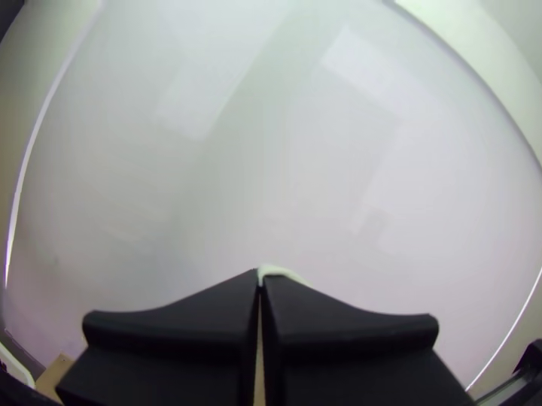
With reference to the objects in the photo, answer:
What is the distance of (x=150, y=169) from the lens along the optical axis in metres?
0.505

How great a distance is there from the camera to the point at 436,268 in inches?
22.85

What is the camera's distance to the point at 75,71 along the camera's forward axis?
46.4 cm

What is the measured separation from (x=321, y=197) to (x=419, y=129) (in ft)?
1.002

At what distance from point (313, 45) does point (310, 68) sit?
2.42 inches

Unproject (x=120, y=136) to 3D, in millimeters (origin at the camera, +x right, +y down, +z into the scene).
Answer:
(-332, -150, 492)

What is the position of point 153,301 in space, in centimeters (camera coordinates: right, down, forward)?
(-27.1, 22.9, 53.0)

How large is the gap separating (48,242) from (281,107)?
2.235ft

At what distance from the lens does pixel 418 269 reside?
575 mm

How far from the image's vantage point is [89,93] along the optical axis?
1.555 ft

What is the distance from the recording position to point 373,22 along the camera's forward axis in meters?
0.502

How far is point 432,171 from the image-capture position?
551 millimetres

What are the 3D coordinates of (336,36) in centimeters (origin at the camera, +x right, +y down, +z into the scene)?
(15.8, -38.9, 50.3)

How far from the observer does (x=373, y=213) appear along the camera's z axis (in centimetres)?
55.0

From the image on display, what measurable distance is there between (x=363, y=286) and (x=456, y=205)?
1.100 ft

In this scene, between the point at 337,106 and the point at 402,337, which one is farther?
the point at 337,106

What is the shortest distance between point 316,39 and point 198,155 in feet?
1.229

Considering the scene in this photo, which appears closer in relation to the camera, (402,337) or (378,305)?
(402,337)

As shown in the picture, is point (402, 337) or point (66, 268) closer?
point (402, 337)

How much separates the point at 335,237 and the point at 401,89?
15.35 inches

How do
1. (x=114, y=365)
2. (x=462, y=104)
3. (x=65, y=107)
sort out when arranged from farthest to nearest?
(x=462, y=104), (x=65, y=107), (x=114, y=365)

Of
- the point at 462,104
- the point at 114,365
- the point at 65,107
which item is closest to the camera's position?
the point at 114,365

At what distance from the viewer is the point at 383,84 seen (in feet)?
1.711
